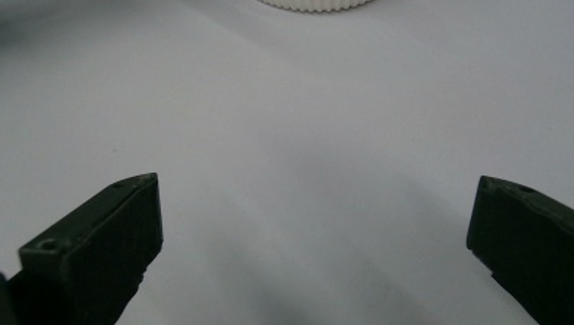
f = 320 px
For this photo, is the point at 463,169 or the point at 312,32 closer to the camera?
the point at 463,169

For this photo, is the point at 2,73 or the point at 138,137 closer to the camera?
the point at 138,137

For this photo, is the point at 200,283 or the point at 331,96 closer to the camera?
the point at 200,283

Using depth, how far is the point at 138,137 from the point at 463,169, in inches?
approximately 7.0 in

